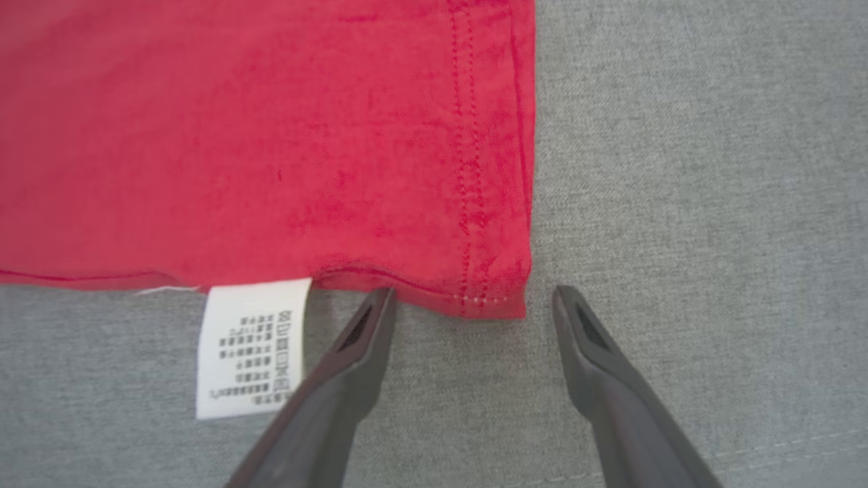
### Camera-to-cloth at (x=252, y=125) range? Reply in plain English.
The depth of the cloth at (x=252, y=125) is 11.2 cm.

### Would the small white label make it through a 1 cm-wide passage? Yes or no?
No

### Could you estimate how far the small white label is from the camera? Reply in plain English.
From where the picture was taken, the small white label is about 9.7 cm away.

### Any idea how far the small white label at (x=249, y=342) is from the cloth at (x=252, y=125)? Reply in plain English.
A string stretched from the small white label at (x=249, y=342) to the cloth at (x=252, y=125) would measure 6.1 cm.

